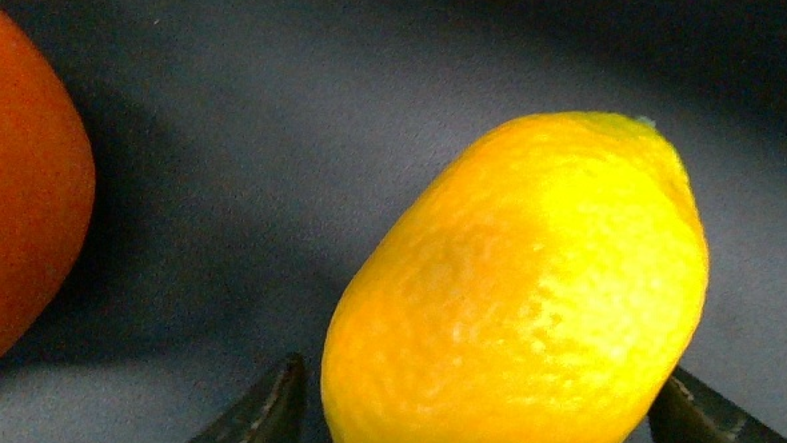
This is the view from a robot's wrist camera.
Exercise: find the lateral displacement from the fingertips to the orange fruit near (34, 183). Use a full sentence.
Answer:
The horizontal offset in the image from the tool tip to the orange fruit near (34, 183) is 2.9 inches left.
How do I get my jaws over to the black shelf tier near (402, 48)? Need all three directions. Use a full sentence.
Answer:
Expressed in the hand's own frame, the displacement to the black shelf tier near (402, 48) is 0.6 inches left, 1.9 inches up and 2.4 inches forward.
To center the gripper's aim on the orange fruit near (34, 183), which vertical direction in the camera picture? Use a full sentence.
Answer:
For pointing at the orange fruit near (34, 183), the required shift in the wrist image is up.
How far forward is the orange fruit near (34, 183), measured from the fingertips along where the gripper points? Use a full sentence.
Answer:
The axial distance from the jaws to the orange fruit near (34, 183) is 0.3 inches.
